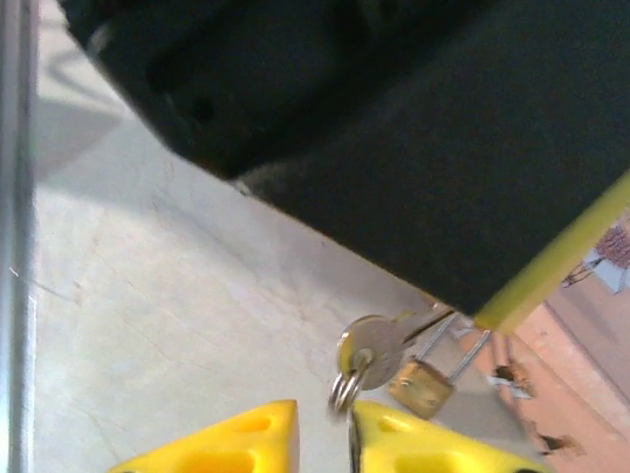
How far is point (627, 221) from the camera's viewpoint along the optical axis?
10.21 inches

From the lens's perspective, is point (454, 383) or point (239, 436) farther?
point (454, 383)

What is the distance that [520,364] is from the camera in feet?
0.82

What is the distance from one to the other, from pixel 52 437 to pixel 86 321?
61 mm

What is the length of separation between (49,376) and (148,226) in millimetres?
101

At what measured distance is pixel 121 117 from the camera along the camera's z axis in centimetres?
32.6

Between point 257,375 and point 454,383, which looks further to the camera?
point 454,383

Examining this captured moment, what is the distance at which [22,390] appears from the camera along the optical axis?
0.23 meters

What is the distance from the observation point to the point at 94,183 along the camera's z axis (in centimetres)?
29.7

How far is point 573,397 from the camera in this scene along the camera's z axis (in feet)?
0.74

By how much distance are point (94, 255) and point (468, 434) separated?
24.8cm

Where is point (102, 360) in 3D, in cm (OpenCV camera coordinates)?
(-11.5, 6.7, 24.6)

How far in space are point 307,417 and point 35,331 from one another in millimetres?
155

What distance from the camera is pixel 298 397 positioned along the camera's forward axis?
258mm

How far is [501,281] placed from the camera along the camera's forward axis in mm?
60

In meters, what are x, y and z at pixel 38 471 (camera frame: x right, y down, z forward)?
(-0.133, 0.113, 0.216)

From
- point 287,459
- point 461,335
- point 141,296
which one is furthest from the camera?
point 461,335
